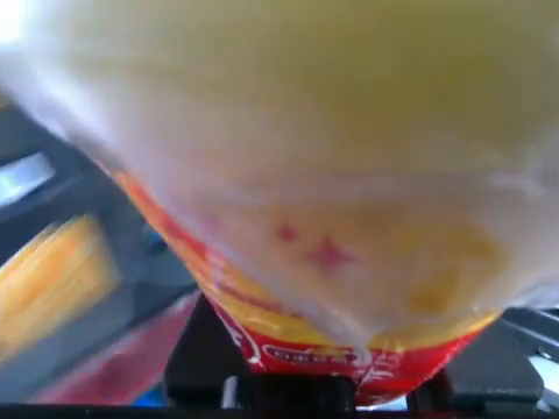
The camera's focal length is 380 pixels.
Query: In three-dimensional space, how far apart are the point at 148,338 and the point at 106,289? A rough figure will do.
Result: They're about 2 in apart.
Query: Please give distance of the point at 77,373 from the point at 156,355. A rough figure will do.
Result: Around 2 in.
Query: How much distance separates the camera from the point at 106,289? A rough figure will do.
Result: 10 in from the camera.
